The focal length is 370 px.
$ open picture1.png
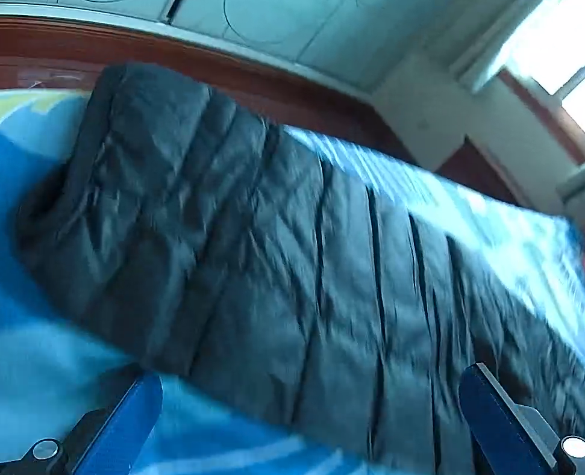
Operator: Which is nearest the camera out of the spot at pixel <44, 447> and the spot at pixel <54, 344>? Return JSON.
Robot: {"result": "spot at pixel <44, 447>"}
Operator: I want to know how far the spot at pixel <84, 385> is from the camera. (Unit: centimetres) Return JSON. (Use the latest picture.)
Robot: {"result_cm": 9.6}
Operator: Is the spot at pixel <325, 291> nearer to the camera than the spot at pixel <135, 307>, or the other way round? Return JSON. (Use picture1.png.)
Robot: {"result": "spot at pixel <135, 307>"}
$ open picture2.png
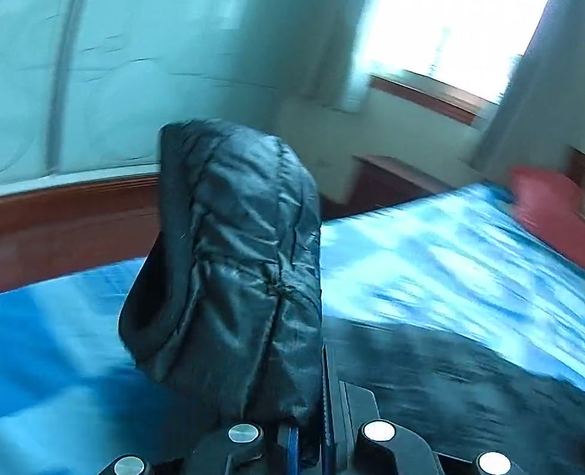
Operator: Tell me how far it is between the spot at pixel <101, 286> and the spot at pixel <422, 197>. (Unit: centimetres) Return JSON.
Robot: {"result_cm": 142.9}
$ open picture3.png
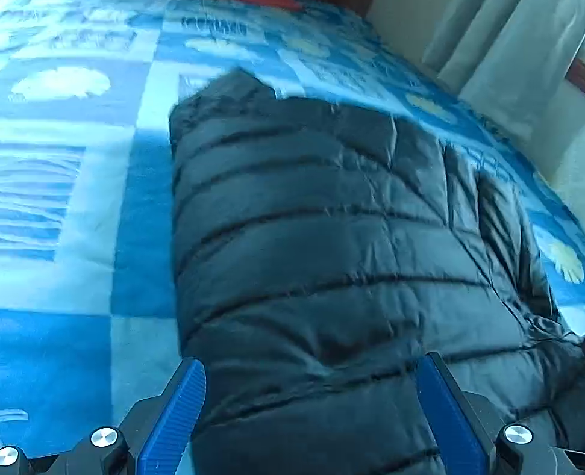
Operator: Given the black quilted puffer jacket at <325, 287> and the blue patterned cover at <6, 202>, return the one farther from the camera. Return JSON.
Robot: {"result": "blue patterned cover"}
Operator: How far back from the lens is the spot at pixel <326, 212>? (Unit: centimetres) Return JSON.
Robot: {"result_cm": 19.1}
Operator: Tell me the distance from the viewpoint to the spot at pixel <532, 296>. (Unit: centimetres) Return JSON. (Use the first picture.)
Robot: {"result_cm": 41.6}
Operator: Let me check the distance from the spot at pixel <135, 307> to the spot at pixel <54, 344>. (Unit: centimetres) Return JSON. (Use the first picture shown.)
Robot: {"result_cm": 3.1}
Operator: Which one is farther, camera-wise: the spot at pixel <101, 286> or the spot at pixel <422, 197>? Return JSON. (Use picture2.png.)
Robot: {"result": "spot at pixel <422, 197>"}
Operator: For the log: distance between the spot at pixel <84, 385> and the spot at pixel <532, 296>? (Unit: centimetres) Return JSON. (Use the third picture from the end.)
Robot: {"result_cm": 50.4}
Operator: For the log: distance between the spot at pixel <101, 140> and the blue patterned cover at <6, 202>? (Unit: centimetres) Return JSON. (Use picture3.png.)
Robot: {"result_cm": 11.9}
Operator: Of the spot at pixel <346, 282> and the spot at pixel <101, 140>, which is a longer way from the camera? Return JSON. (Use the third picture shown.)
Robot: {"result": "spot at pixel <101, 140>"}
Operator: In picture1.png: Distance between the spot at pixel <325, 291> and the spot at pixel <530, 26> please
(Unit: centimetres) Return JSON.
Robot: {"result_cm": 209.8}
